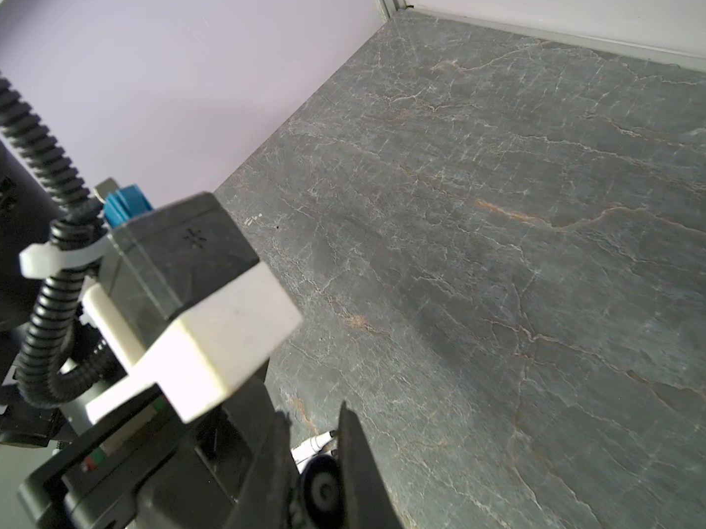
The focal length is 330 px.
Q: the depth at the surface at (648, 188)?
A: 295 mm
Q: the depth at the surface at (644, 373)?
A: 249 mm
Q: the depth at the surface at (567, 453)?
A: 247 mm
Q: the depth at the surface at (495, 211)?
A: 343 mm
Q: the depth at the surface at (202, 240)?
A: 81 mm
Q: the depth at the surface at (125, 164)?
A: 534 mm
Q: how about the surface at (370, 246), is it farther than 200 mm from the camera
A: yes
Q: Any idea how far the surface at (648, 188) is from the surface at (125, 164)?
A: 687 mm
